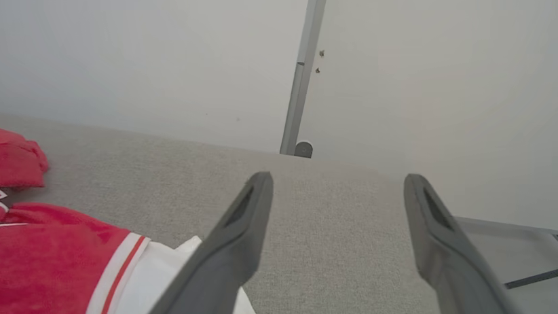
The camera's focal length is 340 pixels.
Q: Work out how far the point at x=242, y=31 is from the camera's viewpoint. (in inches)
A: The distance between the lens and the point at x=242, y=31 is 25.0 inches.
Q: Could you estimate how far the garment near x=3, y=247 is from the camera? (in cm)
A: The distance between the lens and the garment near x=3, y=247 is 25.9 centimetres.
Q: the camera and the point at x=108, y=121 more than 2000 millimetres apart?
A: No
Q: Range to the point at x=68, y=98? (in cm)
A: Looking through the camera, the point at x=68, y=98 is about 71.4 centimetres away.
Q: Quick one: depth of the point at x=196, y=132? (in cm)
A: In camera coordinates, the point at x=196, y=132 has a depth of 74.8 centimetres.
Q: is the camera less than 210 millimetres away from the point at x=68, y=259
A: No
